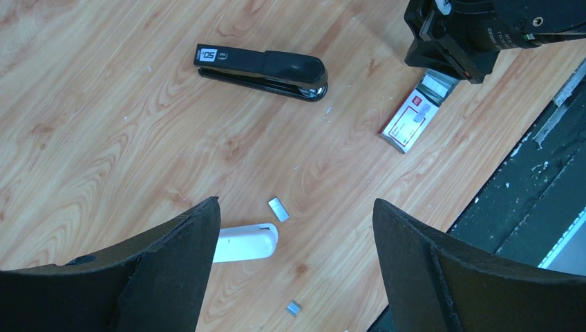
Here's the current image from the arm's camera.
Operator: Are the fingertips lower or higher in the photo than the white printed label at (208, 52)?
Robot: lower
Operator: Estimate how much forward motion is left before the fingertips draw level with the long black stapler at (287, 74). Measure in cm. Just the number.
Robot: 17.9
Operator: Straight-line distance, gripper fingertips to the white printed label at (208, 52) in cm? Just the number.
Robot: 24.0
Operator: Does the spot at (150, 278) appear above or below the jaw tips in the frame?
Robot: below
